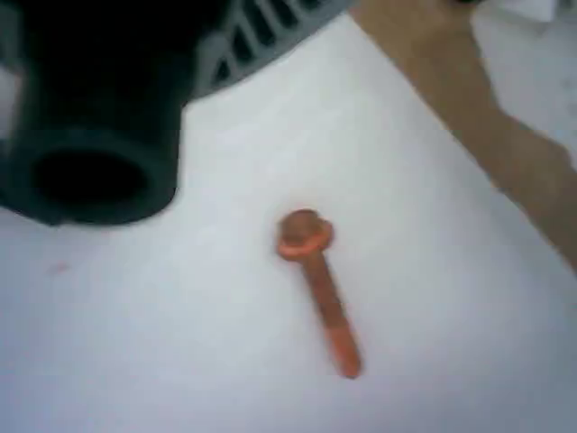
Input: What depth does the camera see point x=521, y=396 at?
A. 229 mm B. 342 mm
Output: A.
